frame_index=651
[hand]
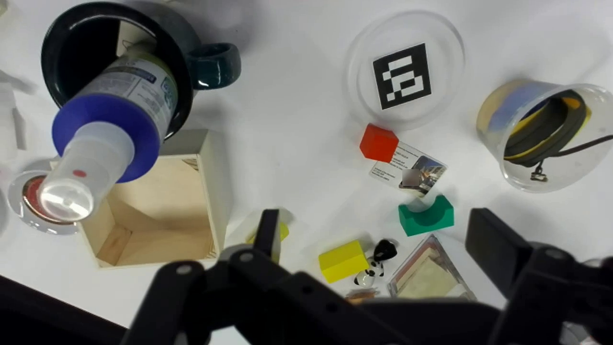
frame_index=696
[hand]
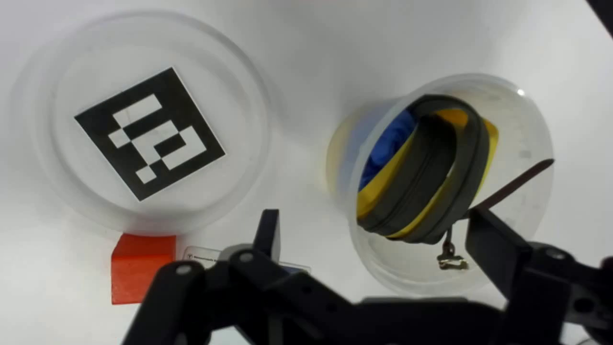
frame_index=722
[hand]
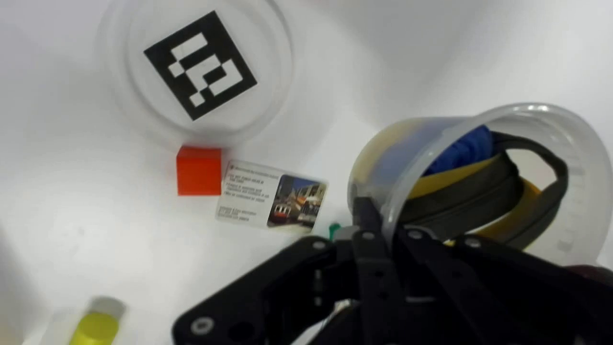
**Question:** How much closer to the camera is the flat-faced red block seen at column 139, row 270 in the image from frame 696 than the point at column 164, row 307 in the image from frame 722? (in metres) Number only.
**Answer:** 0.129

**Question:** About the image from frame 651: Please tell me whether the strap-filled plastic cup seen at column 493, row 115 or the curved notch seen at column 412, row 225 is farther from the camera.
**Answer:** curved notch

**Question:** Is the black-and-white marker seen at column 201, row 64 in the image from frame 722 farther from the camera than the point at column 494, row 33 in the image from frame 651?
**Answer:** no

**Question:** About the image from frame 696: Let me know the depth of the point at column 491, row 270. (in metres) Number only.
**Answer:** 0.140

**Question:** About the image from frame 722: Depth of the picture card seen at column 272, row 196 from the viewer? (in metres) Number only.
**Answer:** 0.293

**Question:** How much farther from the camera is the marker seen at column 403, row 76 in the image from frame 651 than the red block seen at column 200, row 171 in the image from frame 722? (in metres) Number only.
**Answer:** 0.127

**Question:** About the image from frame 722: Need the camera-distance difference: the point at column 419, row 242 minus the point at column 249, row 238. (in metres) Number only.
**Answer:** -0.180

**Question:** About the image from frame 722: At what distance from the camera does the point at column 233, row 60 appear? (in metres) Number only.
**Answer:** 0.250

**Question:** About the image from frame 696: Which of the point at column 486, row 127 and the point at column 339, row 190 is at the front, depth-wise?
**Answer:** point at column 486, row 127

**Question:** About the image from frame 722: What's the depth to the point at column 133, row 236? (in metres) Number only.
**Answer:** 0.281

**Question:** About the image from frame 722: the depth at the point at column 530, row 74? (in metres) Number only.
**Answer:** 0.306

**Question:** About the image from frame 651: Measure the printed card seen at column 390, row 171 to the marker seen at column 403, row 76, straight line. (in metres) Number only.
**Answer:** 0.114

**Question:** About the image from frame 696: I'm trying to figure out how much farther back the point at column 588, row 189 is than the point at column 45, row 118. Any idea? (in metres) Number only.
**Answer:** 0.127

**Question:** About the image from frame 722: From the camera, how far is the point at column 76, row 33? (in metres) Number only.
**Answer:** 0.225

